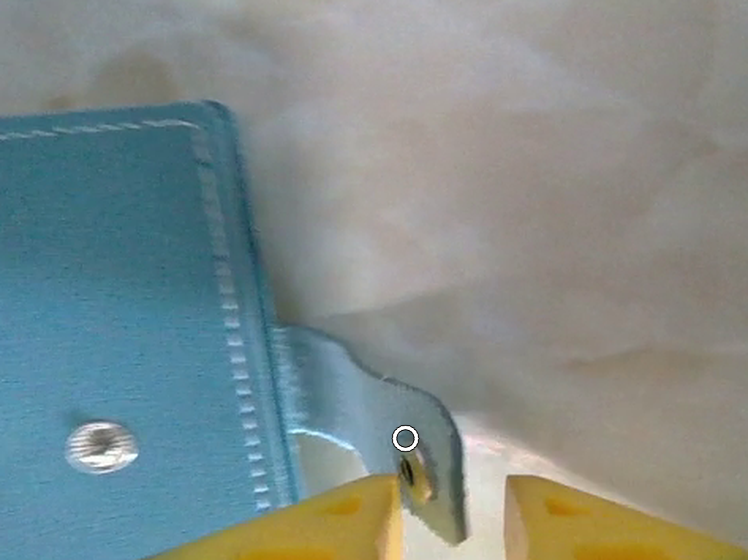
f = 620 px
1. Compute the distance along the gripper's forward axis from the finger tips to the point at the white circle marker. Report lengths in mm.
6
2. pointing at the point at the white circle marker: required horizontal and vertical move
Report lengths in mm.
left by 8 / up by 7
